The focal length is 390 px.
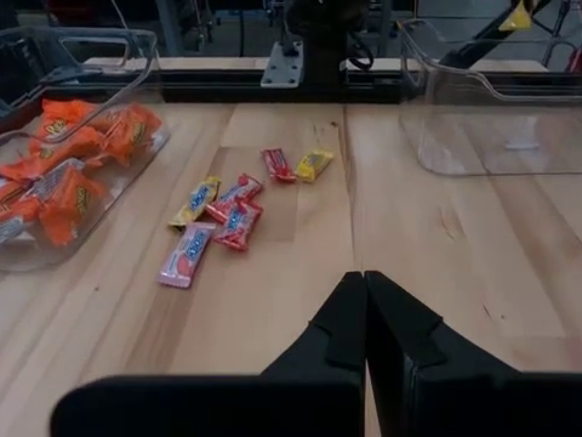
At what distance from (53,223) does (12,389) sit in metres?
0.12

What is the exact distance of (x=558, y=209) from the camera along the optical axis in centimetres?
32.7

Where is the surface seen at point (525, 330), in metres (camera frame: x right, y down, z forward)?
(0.150, 0.072, 0.237)

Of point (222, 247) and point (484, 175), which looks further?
point (484, 175)

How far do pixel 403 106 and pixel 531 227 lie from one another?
223 mm

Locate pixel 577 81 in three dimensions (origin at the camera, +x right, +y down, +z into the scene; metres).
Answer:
(0.378, -0.180, 0.487)

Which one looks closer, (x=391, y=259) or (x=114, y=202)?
(x=391, y=259)

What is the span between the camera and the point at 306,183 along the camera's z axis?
373 mm

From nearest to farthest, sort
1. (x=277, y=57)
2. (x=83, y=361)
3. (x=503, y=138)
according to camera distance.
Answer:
(x=83, y=361) → (x=503, y=138) → (x=277, y=57)

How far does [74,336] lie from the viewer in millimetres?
255

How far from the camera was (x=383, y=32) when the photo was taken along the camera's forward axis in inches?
108.76

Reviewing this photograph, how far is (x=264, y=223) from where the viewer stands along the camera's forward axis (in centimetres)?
33.1

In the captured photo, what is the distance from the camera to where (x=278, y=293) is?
0.27 m

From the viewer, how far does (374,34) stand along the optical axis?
287.7cm

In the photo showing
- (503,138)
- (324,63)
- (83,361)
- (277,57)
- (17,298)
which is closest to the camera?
(83,361)

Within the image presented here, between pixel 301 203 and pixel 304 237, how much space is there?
0.149ft

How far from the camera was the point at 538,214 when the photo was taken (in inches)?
12.76

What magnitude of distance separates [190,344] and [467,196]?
0.27 m

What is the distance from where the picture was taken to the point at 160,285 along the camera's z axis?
0.28 metres

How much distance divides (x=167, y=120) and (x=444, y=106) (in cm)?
32.3

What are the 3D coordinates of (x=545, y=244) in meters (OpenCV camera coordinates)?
(0.202, 0.021, 0.295)

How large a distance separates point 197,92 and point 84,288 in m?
0.32

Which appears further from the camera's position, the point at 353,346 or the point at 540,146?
the point at 540,146
